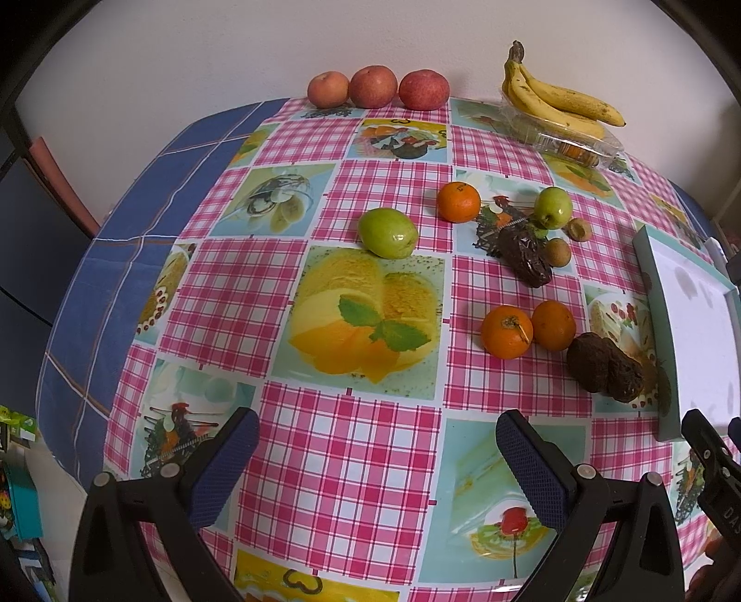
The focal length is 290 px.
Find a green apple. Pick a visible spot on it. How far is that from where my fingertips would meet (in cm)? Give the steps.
Where the fingertips would meet: at (374, 399), depth: about 13.1 cm
Green apple: at (389, 235), depth: about 19.4 cm
Ahead = object depth - fingertip depth = 19.4 - 13.1 = 6.3 cm
Right of the fingertips: about 1.1 cm
Down from the fingertips: about -9.9 cm
Total distance = sqrt(ahead^2 + right^2 + down^2) = sqrt(6.3^2 + 1.1^2 + (-9.9)^2) = 11.8 cm
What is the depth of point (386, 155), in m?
0.28
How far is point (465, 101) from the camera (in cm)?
35.1
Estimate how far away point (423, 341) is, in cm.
19.1
